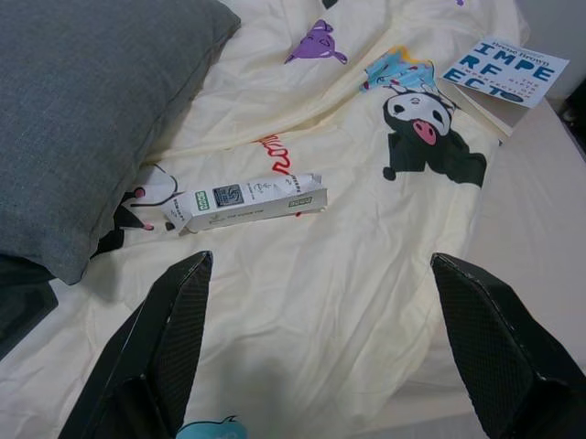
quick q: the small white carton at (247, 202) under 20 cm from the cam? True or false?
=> False.
